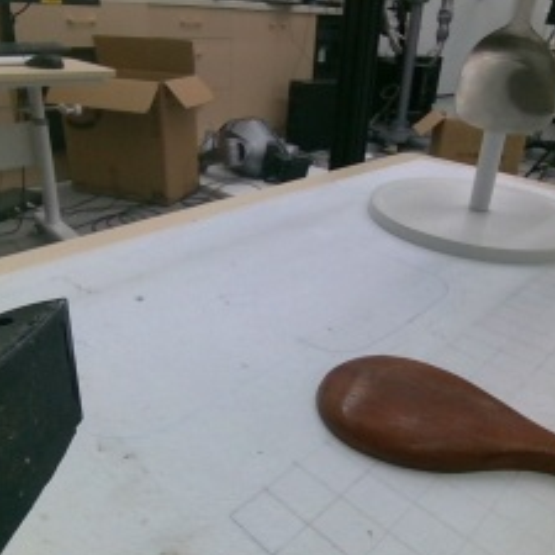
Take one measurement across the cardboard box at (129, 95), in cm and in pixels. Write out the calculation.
Actual size: about 69.1 cm
Edge pixels: (117, 197), (136, 38)
Apparent size = sqrt((136 - 117)^2 + (197 - 38)^2) = 160 px
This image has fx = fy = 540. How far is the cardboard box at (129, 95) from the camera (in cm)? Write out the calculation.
Distance from the camera = focal length * actual size / apparent size = 540 * 69.1 / 160 = 233.2 cm
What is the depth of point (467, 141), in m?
2.65
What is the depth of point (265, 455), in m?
0.24
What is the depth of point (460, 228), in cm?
47.0
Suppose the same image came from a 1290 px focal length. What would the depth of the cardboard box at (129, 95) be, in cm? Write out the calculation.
Distance from the camera = focal length * actual size / apparent size = 1290 * 69.1 / 160 = 557.1 cm
